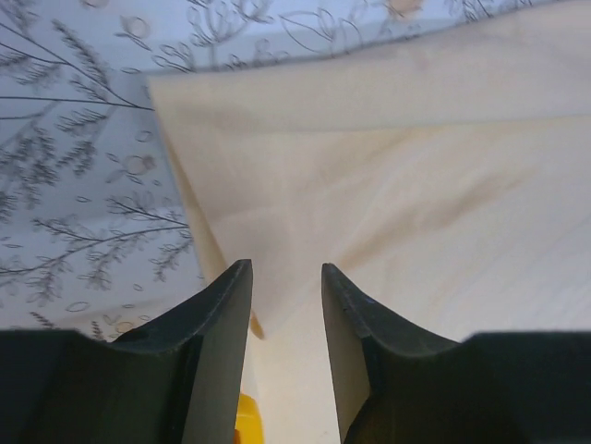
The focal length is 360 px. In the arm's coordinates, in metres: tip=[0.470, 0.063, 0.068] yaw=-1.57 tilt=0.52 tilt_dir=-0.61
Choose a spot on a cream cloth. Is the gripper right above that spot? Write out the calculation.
Cream cloth: pixel (421, 164)
Where the gripper would land: (257, 220)
Error right in the picture ≈ 0.094 m
Error up in the picture ≈ 0.022 m
Picture right, in the arm's axes = (cos(yaw), sin(yaw)) = (cos(-1.57), sin(-1.57)) = (0.001, -1.000)
Picture up, in the arm's axes = (-sin(yaw), cos(yaw)) = (1.000, 0.001)
Move = error right × picture right + error up × picture up = 0.094 × (0.001, -1.000) + 0.022 × (1.000, 0.001) = (0.022, -0.094) m
Target = tip + move = (0.470, 0.063) + (0.022, -0.094) = (0.492, -0.031) m
Distance to move = √(0.022² + (-0.094)²) = 0.097 m
Lined up (within 0.02 m)? 0.097 ≥ 0.02, so no
